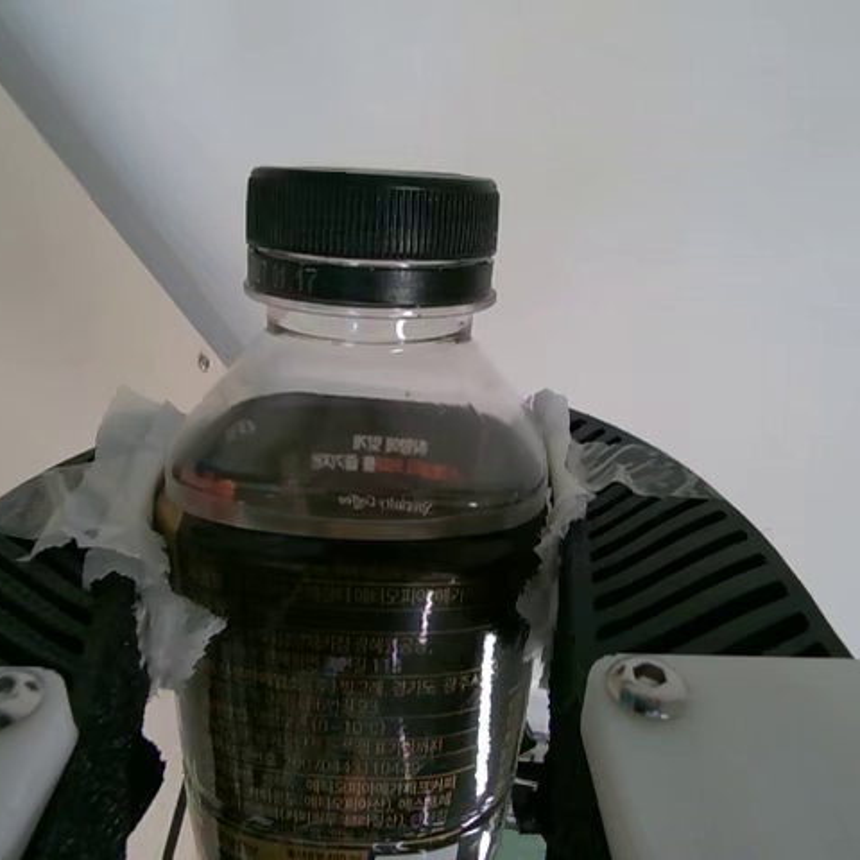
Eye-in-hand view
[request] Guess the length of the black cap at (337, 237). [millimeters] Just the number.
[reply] 36
